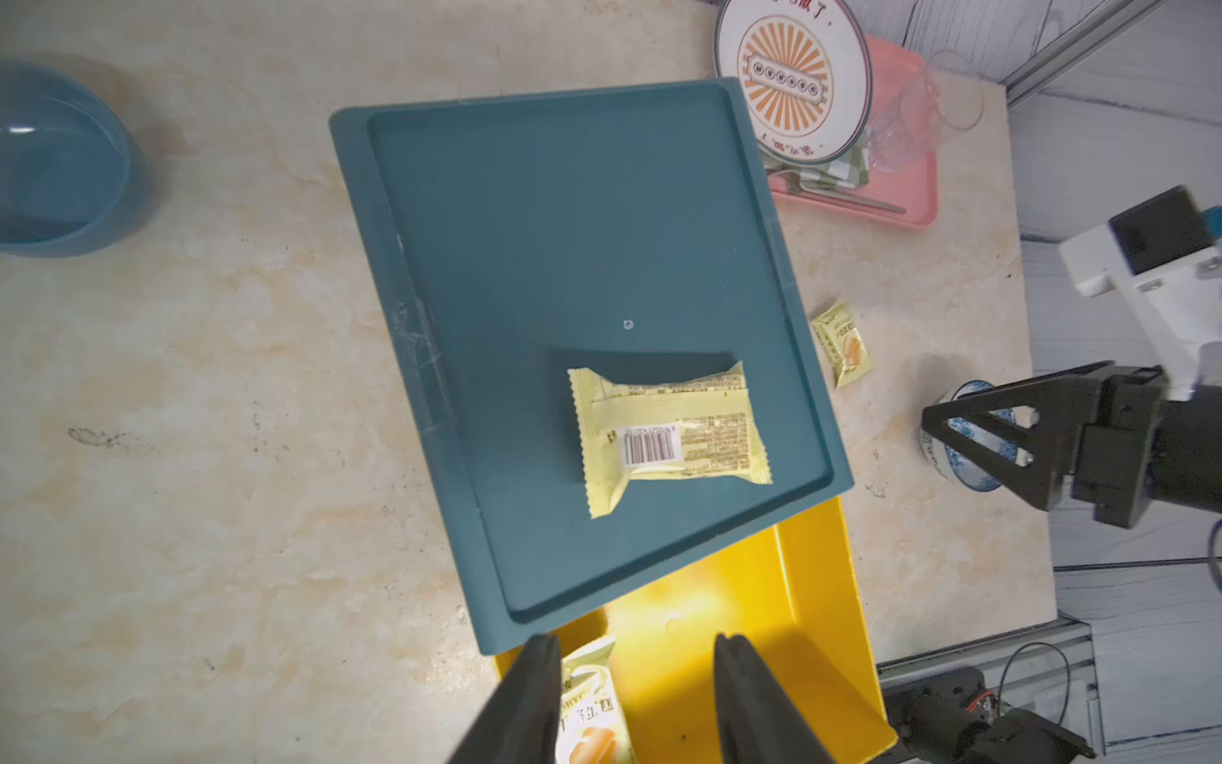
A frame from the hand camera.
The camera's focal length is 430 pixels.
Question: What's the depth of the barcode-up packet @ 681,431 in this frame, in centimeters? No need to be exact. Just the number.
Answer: 18

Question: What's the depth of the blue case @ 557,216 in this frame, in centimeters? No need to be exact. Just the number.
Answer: 18

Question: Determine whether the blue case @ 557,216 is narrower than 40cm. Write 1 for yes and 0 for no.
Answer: 1

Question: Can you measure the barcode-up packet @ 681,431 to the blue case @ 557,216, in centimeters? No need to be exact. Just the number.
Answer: 10

